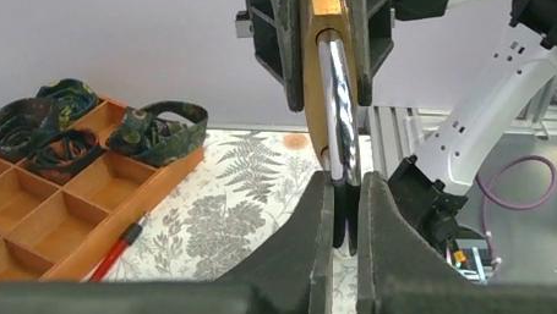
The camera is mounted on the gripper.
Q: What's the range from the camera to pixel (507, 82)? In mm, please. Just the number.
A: 513
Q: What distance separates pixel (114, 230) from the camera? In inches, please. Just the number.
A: 27.6
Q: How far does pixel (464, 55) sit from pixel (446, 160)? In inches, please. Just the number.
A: 13.8
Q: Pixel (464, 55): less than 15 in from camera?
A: No.
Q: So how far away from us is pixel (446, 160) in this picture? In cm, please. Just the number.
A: 55.8
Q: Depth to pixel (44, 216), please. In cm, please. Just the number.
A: 70.9
